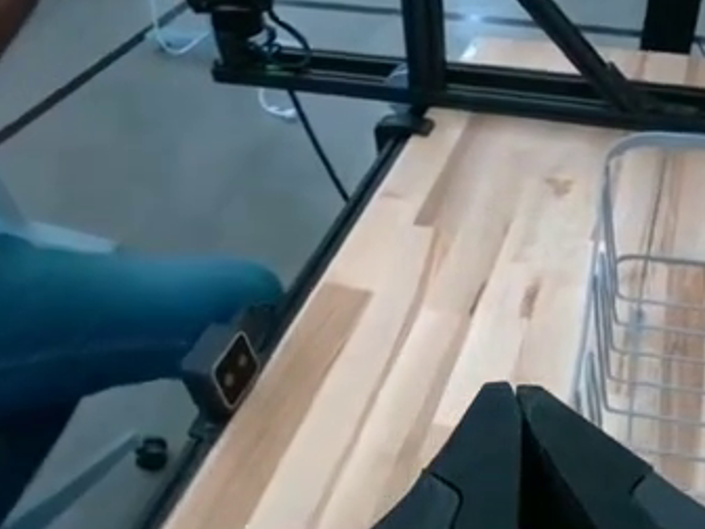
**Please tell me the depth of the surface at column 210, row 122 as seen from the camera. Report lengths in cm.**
243.2 cm

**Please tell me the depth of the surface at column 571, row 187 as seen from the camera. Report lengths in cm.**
64.1 cm

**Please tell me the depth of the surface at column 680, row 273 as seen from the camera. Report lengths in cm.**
53.3 cm

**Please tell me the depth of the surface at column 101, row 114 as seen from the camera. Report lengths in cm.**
257.0 cm

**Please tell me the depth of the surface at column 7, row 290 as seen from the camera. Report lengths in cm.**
78.8 cm

